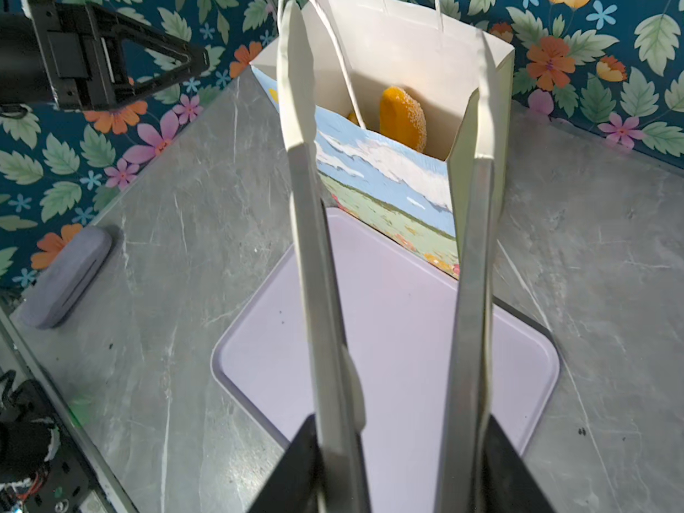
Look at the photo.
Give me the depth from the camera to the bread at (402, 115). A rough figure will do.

About 395 mm.

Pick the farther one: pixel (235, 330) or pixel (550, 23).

Looks like pixel (235, 330).

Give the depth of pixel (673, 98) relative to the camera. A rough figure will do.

Estimated at 386 mm.

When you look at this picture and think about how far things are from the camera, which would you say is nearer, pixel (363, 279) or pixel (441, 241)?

Closer: pixel (441, 241)

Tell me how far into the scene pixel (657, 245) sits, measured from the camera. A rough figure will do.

The camera is 412 mm from pixel (657, 245).

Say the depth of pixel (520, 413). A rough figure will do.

About 403 mm.

